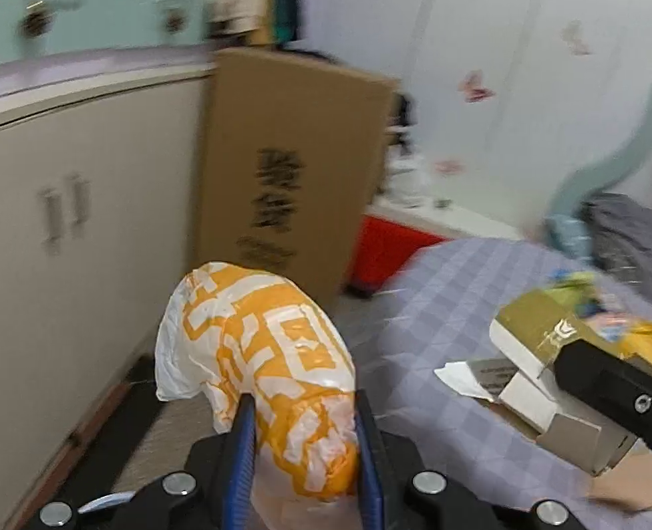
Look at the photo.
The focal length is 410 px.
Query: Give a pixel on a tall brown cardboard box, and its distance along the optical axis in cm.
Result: column 289, row 168, 100.1 cm
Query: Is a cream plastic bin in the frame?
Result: No.
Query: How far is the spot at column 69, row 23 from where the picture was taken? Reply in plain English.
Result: About 52.8 cm from the camera.
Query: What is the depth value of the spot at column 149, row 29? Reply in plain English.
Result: The camera is 75.5 cm from the spot at column 149, row 29.
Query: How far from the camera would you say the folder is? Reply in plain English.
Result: I can't tell, because I don't see any folder.
